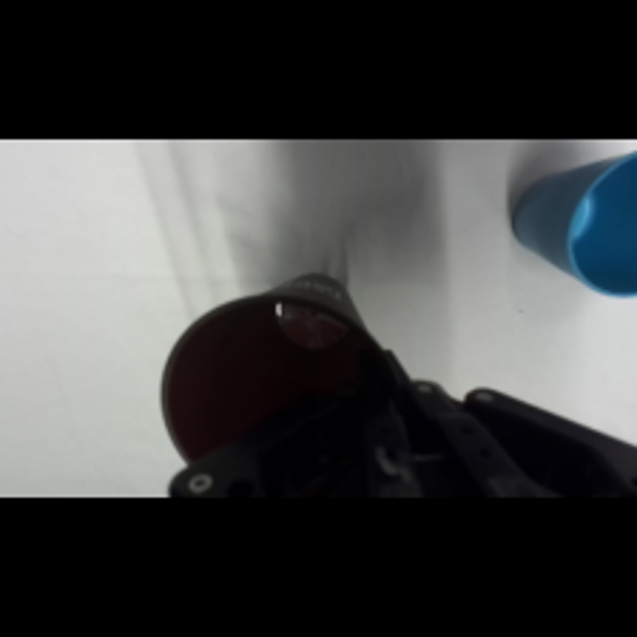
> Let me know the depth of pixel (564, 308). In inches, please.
about 11 in
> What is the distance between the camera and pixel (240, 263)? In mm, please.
about 277 mm
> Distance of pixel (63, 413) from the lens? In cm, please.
about 33 cm
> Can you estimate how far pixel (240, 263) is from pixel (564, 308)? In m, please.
about 0.27 m
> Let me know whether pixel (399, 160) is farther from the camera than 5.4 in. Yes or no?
yes
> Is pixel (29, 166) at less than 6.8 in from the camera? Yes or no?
no
